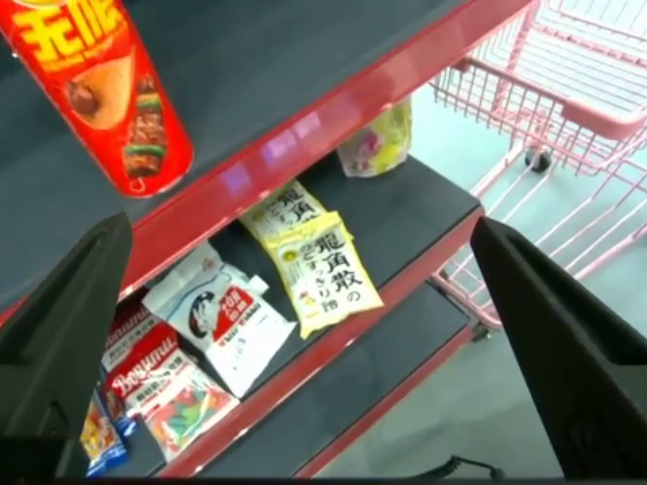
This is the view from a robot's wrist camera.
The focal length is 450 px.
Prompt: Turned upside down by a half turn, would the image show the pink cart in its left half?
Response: yes

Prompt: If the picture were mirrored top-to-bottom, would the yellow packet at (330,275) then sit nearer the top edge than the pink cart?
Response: yes

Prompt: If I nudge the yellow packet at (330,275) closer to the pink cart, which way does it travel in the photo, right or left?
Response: right

